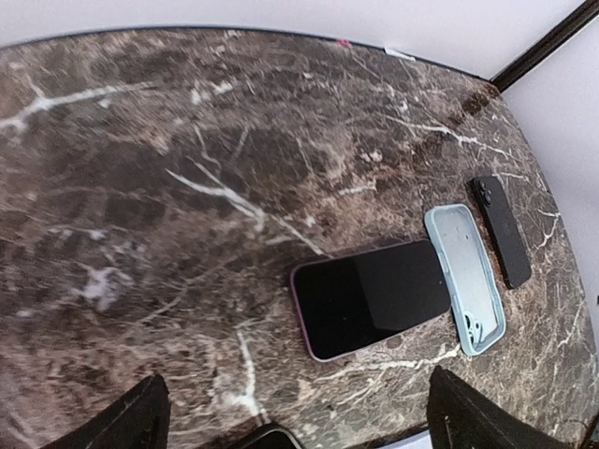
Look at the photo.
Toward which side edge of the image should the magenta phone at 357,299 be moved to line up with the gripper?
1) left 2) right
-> 1)
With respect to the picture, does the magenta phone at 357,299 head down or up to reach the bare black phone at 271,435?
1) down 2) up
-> 1)
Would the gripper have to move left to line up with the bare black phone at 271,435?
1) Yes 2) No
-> 1)
